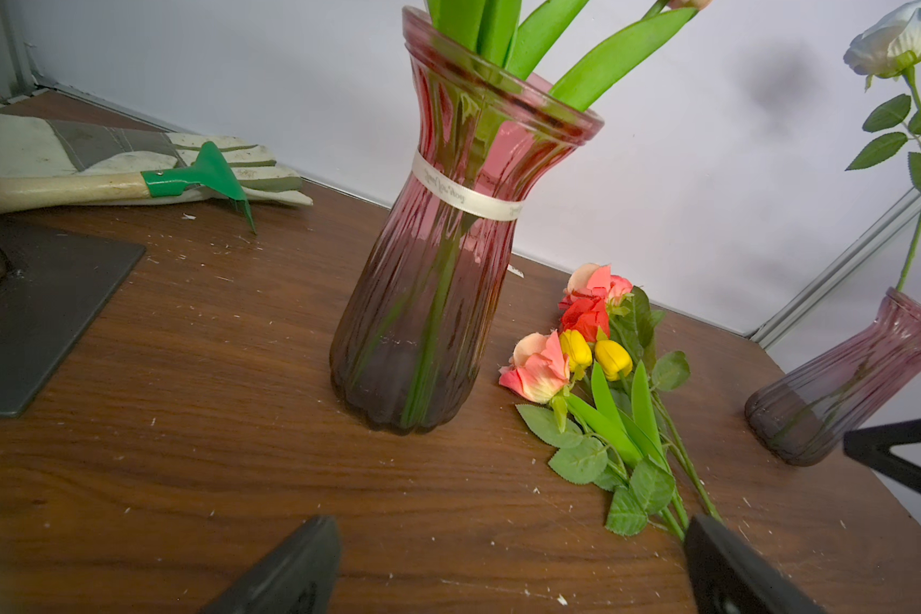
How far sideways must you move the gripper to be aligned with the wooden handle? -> left by 300 millimetres
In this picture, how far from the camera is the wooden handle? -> approximately 271 millimetres
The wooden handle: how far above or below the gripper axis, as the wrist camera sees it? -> up by 51 millimetres
